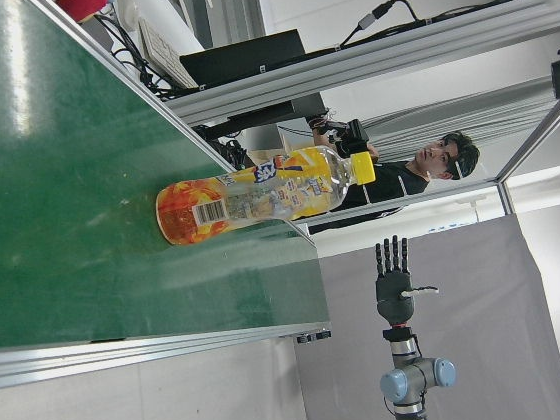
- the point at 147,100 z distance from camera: 50.3 cm
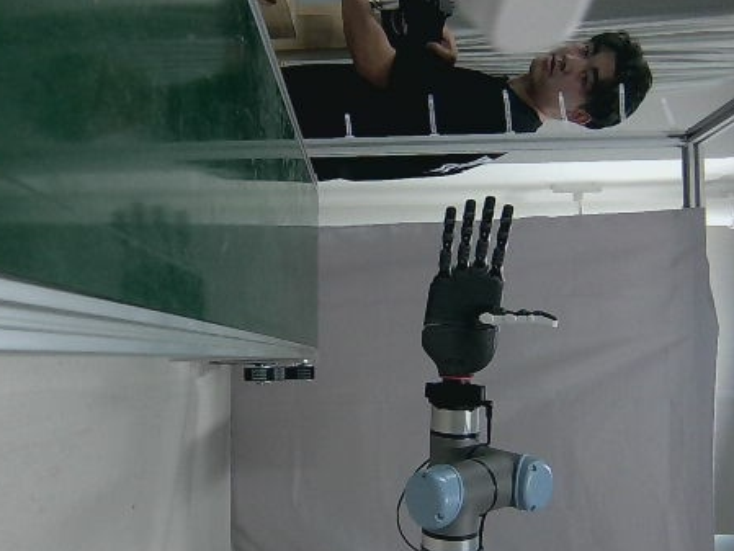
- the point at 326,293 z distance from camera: 156.1 cm
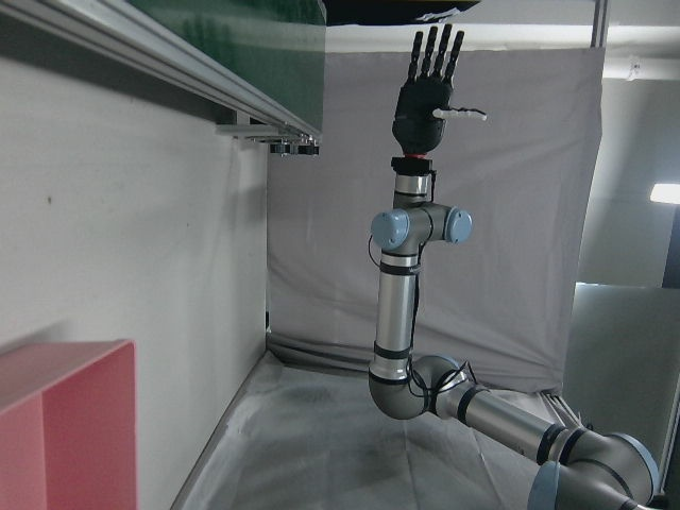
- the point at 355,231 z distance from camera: 151.0 cm
